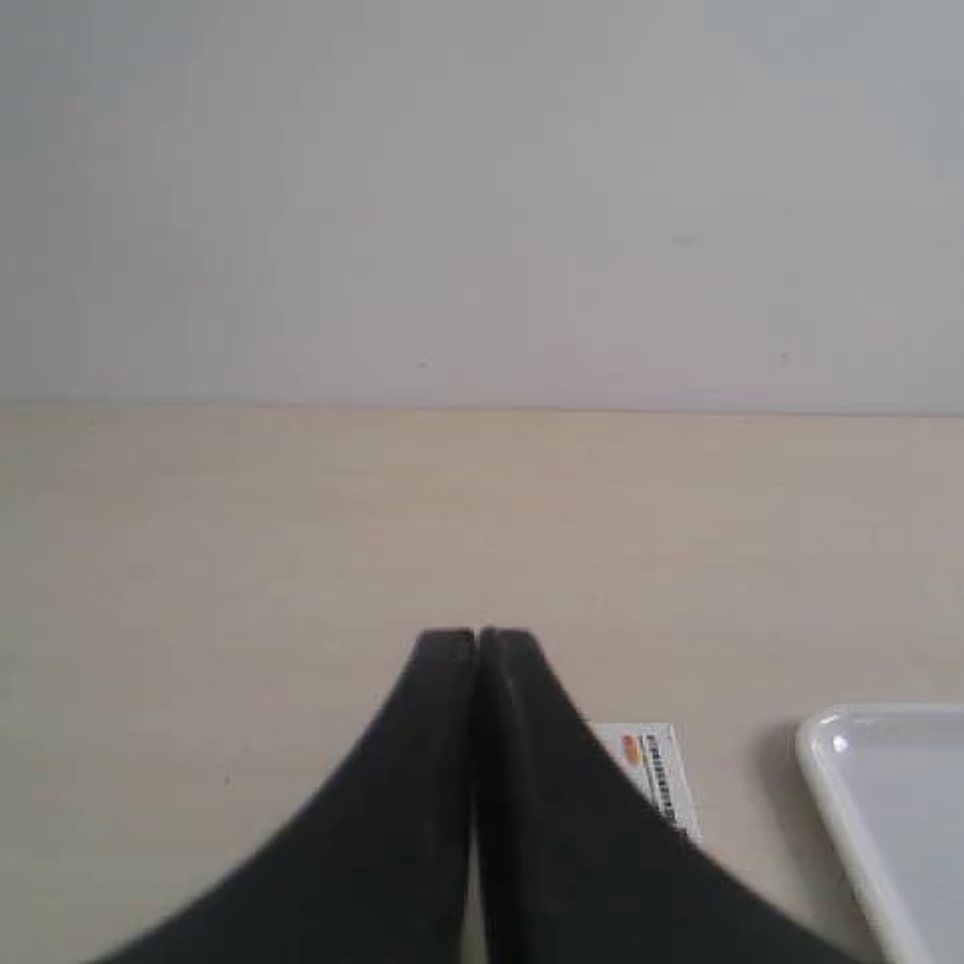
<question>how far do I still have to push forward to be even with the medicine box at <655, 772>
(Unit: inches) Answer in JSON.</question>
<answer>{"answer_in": 8.7}</answer>
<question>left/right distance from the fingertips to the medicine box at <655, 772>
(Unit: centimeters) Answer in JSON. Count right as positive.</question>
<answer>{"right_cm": 6.9}</answer>
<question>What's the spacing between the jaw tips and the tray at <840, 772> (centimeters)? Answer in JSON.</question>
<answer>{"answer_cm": 32.6}</answer>
